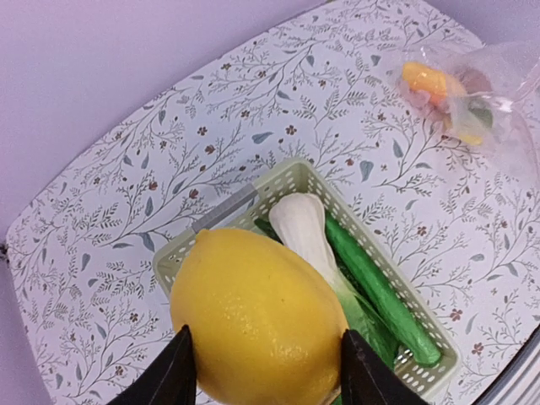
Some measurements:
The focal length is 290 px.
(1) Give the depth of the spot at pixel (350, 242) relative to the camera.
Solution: 30.4 cm.
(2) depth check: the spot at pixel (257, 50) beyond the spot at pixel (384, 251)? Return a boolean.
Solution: true
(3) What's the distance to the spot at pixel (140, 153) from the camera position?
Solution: Roughly 45.3 cm.
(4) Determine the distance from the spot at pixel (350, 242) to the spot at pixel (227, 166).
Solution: Around 21.0 cm, point to point.
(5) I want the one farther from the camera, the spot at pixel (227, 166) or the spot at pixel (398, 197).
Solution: The spot at pixel (227, 166) is deeper.
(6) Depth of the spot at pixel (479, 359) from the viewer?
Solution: I'd say 26.6 cm.
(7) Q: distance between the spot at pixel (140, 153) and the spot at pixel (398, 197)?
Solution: Roughly 41.0 cm.
